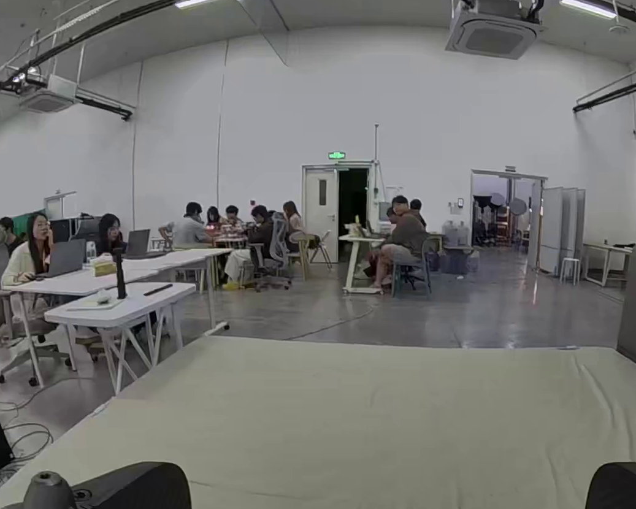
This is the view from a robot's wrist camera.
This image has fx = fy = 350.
I'd like to know the distance between the surface at (286, 300) and the surface at (549, 116).
Answer:
21.7 ft.
Quick one: depth of the surface at (614, 197)?
Answer:
19.1 ft.
Does the surface at (512, 26) lie farther from the camera than the surface at (526, 456)? True or false?
Answer:
True.
From where this photo was taken, how far away is the surface at (272, 6)?
Answer:
19.2 ft.
What distance is the surface at (549, 116) from the camera at?
Answer:
19.8 ft.
